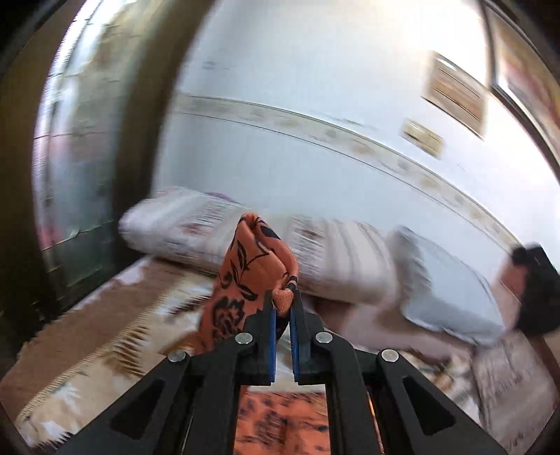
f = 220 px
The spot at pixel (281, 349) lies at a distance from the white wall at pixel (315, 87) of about 92.2 cm.
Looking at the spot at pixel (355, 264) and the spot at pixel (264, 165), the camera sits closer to the spot at pixel (355, 264).
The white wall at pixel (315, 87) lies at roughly 69.9 cm from the camera.
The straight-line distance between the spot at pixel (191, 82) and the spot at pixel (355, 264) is 103.8 cm.
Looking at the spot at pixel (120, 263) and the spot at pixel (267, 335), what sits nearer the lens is the spot at pixel (267, 335).
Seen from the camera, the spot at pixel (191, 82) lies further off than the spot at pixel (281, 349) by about 27.2 cm.
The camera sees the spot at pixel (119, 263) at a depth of 78.9 cm.
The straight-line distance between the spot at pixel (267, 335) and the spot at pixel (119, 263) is 102.3 cm.
